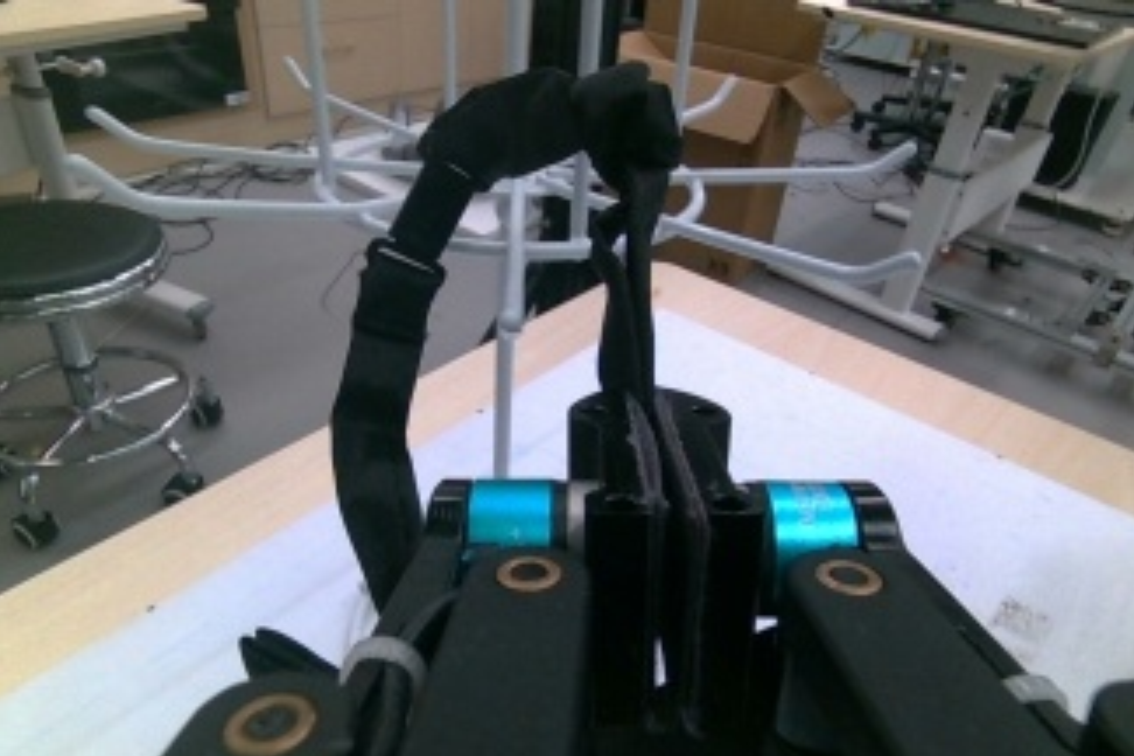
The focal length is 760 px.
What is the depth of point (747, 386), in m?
0.505
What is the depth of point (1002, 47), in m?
1.499
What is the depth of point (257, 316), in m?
1.744
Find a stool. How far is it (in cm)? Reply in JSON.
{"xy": [43, 260], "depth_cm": 99.5}
